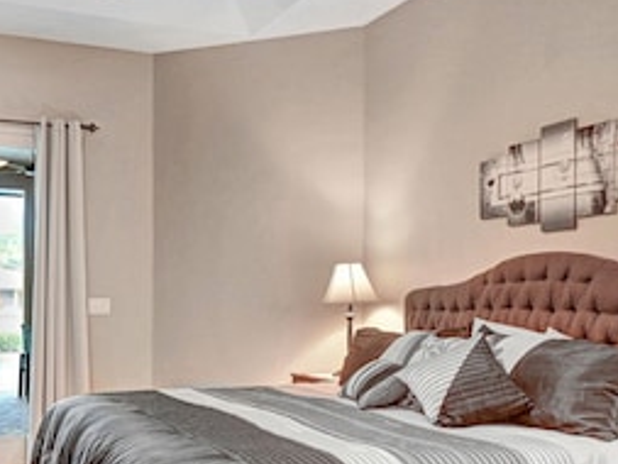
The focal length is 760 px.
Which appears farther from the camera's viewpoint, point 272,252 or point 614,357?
point 272,252

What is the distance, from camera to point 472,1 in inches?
180

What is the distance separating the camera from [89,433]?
264 centimetres

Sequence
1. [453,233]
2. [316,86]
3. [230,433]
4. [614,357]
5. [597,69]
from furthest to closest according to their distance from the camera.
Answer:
[316,86]
[453,233]
[597,69]
[614,357]
[230,433]

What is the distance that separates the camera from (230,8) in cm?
510

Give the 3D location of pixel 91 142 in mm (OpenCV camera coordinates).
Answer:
(-1539, -618, 5303)

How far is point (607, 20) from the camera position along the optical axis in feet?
12.3

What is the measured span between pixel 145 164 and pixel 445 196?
2.15m

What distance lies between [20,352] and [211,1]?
8.71 ft

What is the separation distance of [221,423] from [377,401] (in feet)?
2.97

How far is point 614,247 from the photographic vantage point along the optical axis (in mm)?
3628

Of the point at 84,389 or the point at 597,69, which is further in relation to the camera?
the point at 84,389

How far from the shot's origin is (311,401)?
3396 mm

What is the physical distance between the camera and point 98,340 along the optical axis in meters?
5.24

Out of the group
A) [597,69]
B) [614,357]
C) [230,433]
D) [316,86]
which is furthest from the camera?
[316,86]

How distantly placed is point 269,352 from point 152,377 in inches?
34.2

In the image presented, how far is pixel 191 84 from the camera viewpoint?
18.0 feet

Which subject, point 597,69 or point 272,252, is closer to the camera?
point 597,69

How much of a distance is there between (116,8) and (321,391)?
8.79 feet

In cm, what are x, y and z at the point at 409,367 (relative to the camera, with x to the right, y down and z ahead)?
(42, 59, 334)

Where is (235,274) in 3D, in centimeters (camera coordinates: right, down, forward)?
(-53, 31, 536)

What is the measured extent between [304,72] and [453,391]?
10.4 feet

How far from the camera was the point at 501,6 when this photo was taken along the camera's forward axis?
436 centimetres
